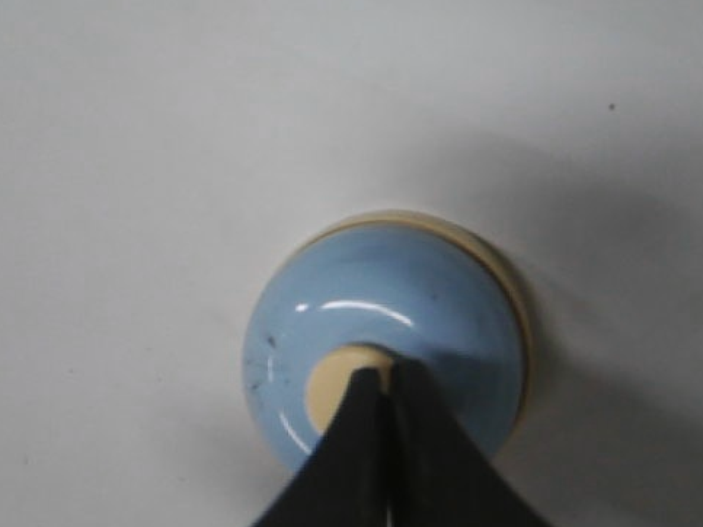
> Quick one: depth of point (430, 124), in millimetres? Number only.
164
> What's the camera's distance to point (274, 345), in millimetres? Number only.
142
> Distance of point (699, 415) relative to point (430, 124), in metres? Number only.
0.090
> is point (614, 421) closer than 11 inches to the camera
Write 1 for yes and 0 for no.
1
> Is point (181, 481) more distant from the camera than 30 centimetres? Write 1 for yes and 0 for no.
0
